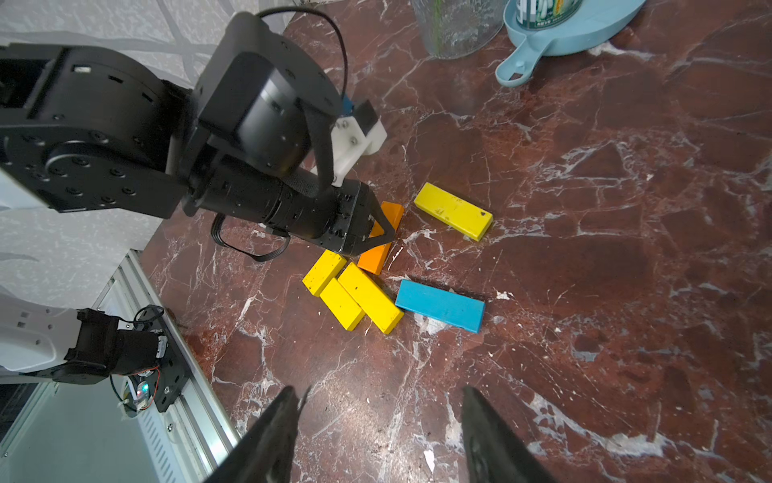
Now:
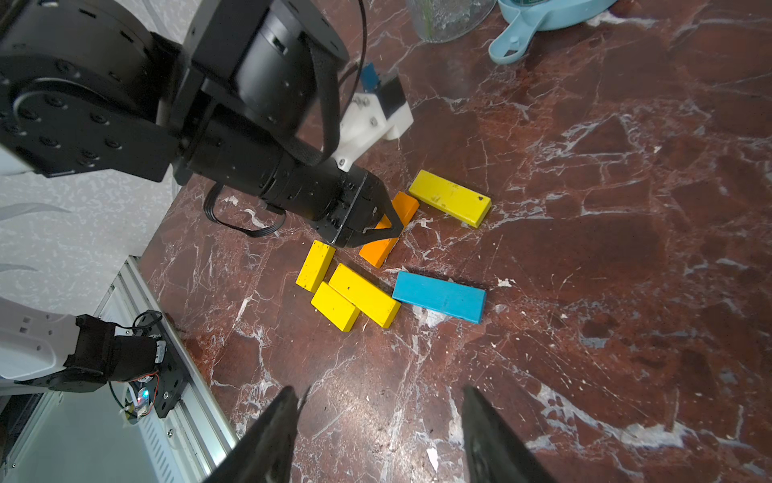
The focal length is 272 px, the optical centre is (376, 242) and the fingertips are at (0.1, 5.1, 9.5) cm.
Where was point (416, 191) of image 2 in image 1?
[421, 203]
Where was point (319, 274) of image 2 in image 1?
[325, 280]
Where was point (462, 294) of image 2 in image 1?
[462, 305]
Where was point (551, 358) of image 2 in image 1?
[545, 369]
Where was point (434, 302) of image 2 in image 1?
[435, 311]
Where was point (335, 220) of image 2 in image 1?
[338, 230]
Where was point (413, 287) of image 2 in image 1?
[415, 296]
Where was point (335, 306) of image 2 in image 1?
[343, 305]
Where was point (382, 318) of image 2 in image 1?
[384, 324]
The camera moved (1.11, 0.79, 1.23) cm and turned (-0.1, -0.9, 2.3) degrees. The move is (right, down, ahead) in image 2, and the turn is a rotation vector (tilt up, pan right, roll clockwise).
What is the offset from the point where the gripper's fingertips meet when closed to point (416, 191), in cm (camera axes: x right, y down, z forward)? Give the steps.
In image 1: (421, 203)
Lens distortion: small, but non-square pixels can throw off triangulation
Depth by eye ≈ 31.9 cm
Right of the camera ≈ 4.7 cm
Down from the camera ≈ -5.5 cm
Offset = (right, down, depth) − fingertips = (4.7, -5.5, 31.9) − (0.1, 5.1, 9.5) = (4.6, -10.6, 22.4) cm
Between the fingers? no
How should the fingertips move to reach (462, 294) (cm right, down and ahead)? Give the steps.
In image 1: (462, 305)
Lens distortion: small
Without the rotation = (462, 305) rotated by (0.1, 0.9, -2.3) degrees = (469, 301)
Parallax in x = 469 − 462 = 7 px, too small to triangulate
Depth by eye ≈ 26.0 cm
Right of the camera ≈ 8.2 cm
Down from the camera ≈ 4.7 cm
Offset = (right, down, depth) − fingertips = (8.2, 4.7, 26.0) − (0.1, 5.1, 9.5) = (8.1, -0.4, 16.5) cm
Between the fingers? no
